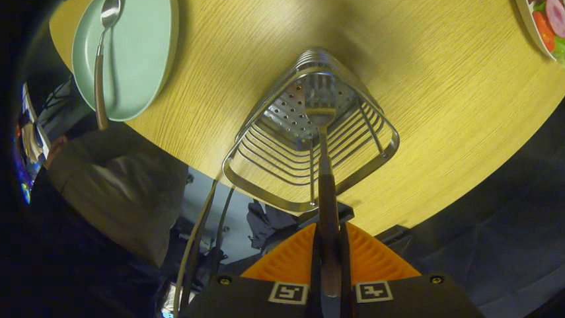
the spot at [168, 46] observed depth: 166 mm
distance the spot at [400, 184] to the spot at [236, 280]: 300 mm
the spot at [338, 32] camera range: 161 mm
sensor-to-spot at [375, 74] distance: 185 mm
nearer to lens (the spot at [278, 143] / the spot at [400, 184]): the spot at [278, 143]
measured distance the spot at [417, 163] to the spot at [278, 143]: 197 mm
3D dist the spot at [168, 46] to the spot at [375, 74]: 214 mm
